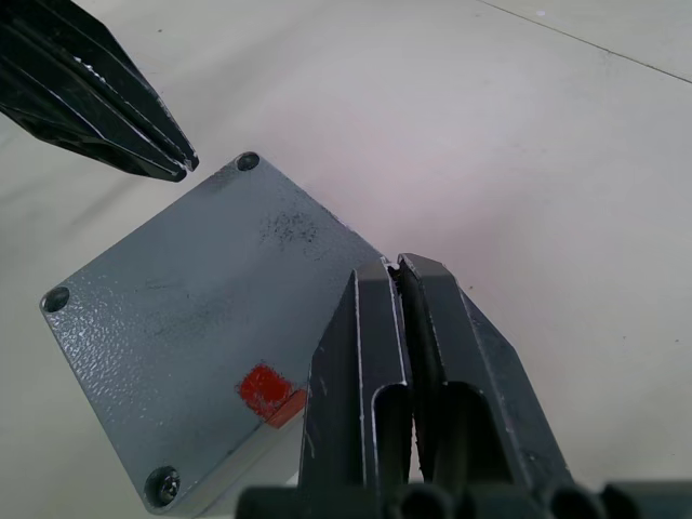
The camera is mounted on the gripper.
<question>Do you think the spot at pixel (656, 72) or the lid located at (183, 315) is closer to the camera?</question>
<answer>lid located at (183, 315)</answer>
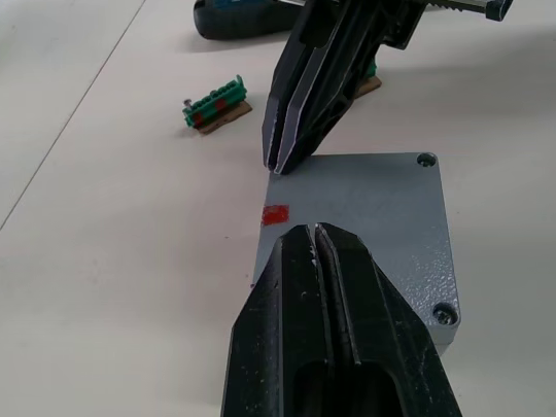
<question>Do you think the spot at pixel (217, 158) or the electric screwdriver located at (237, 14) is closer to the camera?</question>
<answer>spot at pixel (217, 158)</answer>
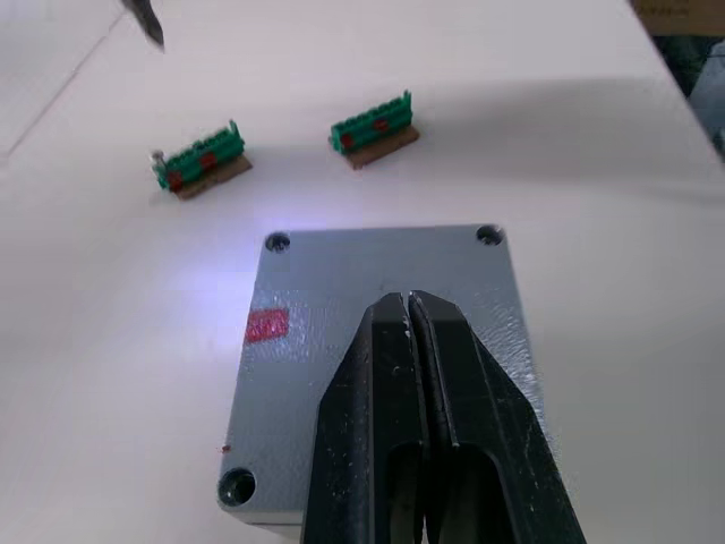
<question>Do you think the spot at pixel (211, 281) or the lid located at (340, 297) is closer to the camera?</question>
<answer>lid located at (340, 297)</answer>
